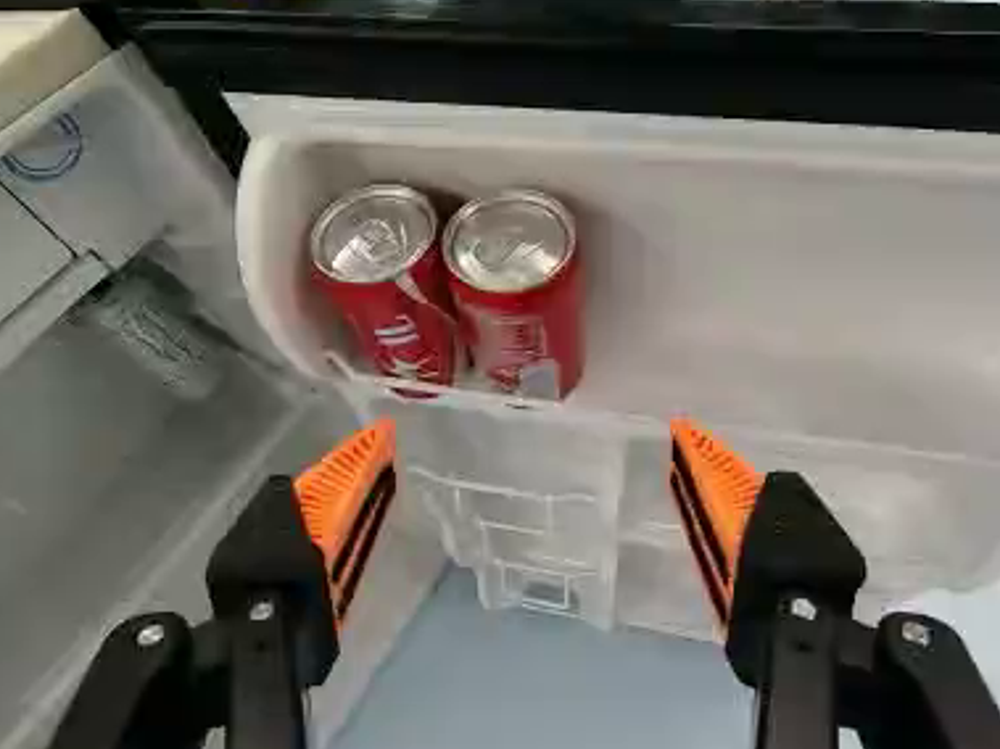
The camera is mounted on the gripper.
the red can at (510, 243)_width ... 5.2 centimeters
